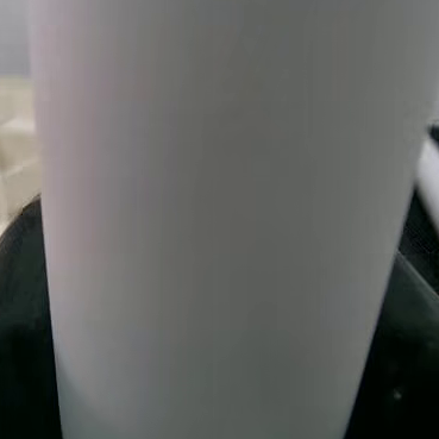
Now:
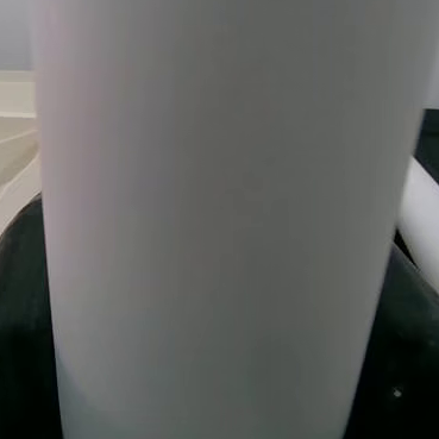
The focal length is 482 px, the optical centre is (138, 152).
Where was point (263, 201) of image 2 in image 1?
out of view
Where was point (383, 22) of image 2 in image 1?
out of view
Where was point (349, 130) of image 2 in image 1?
out of view
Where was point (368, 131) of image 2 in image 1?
out of view
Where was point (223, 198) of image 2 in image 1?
out of view
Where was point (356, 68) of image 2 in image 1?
out of view
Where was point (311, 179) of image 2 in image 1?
out of view
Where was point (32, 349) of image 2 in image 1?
on the gripper
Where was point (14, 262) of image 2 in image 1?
on the gripper
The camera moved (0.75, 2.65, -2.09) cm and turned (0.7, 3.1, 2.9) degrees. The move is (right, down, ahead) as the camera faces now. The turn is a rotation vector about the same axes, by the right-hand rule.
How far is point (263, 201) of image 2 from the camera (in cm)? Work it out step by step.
In image 1: out of view, so can't triangulate
Depth ≈ 5.3 cm
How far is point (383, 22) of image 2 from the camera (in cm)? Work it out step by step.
In image 1: out of view, so can't triangulate
Depth ≈ 4.7 cm
